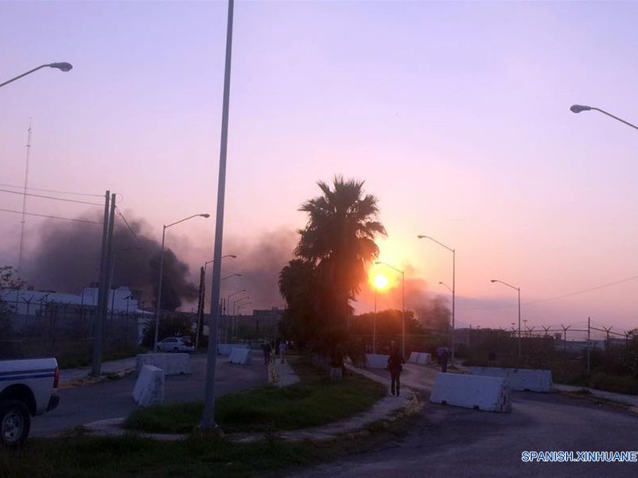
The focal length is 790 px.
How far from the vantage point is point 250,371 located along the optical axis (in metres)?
46.9

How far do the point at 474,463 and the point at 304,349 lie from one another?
3923 cm

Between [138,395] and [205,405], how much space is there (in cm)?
865

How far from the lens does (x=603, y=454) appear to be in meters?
14.4

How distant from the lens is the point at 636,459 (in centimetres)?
1400

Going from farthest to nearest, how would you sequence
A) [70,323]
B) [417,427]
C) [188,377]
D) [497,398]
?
[70,323] → [188,377] → [497,398] → [417,427]

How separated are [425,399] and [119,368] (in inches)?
850

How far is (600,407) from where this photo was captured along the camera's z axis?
1111 inches

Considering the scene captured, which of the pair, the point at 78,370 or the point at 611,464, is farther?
the point at 78,370

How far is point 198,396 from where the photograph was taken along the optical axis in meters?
25.2

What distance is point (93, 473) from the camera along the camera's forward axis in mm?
10345

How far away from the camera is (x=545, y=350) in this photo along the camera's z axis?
166 feet

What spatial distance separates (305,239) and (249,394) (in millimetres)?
17020

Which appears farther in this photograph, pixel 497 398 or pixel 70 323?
pixel 70 323

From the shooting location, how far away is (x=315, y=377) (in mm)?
36596

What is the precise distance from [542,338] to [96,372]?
95.0ft

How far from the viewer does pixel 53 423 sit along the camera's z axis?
17188mm

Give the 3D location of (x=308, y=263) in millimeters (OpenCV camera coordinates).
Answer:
(-505, 1214, 39818)

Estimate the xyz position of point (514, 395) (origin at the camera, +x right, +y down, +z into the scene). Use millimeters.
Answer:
(8393, 6694, 33714)

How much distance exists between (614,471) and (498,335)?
164 feet

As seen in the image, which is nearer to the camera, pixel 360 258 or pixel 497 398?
pixel 497 398

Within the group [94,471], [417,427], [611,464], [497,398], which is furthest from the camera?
[497,398]

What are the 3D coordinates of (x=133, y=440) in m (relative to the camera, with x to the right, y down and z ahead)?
(-2.99, 3.26, 12.74)
